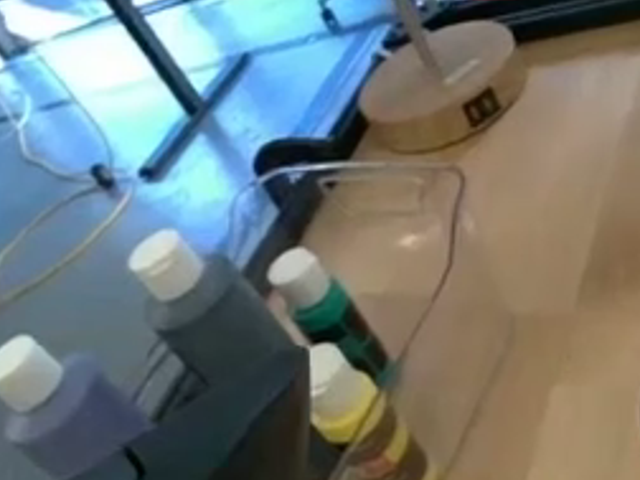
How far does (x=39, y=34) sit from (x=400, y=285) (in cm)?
445.2

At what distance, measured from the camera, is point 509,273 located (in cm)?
50.7

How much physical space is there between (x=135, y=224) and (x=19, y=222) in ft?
2.45

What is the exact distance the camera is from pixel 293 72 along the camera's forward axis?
3.07 m

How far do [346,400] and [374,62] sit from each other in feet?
1.54

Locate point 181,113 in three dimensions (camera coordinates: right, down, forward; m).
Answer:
(-0.530, -0.495, 3.276)

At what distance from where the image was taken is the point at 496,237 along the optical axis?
0.54 meters

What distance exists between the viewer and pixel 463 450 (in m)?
0.42

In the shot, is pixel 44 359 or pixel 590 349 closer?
pixel 44 359

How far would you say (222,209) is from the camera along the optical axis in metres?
2.52

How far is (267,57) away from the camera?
330.0 centimetres

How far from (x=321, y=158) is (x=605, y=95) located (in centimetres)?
23.4

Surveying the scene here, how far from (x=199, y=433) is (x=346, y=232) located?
550 millimetres

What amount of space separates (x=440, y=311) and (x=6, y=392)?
0.834ft

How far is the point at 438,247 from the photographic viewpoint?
56.1cm

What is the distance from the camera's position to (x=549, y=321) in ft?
1.51

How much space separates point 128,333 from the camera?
228.3 centimetres

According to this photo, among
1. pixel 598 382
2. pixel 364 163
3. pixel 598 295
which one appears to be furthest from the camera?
pixel 364 163

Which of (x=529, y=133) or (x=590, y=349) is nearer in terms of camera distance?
(x=590, y=349)

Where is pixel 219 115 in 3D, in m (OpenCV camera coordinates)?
(-0.359, -0.456, 3.065)

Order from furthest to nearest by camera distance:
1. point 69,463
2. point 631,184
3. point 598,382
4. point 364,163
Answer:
point 364,163, point 631,184, point 598,382, point 69,463

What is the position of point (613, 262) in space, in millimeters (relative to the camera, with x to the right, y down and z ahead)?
(172, 13, 468)

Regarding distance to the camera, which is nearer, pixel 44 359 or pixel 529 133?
pixel 44 359
